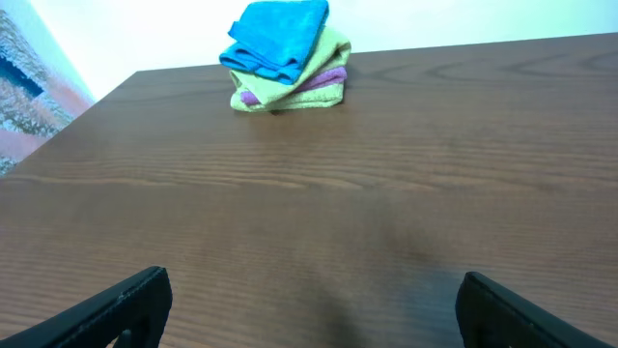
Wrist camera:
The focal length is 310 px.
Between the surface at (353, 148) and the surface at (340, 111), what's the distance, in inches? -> Around 3.4 in
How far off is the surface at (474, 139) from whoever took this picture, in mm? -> Around 350 mm
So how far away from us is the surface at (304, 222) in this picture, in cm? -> Around 30.1 cm
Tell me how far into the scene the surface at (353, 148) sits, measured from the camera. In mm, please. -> Around 372 mm
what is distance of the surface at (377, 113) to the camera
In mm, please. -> Around 419 mm
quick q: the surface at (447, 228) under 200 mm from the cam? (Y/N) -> N
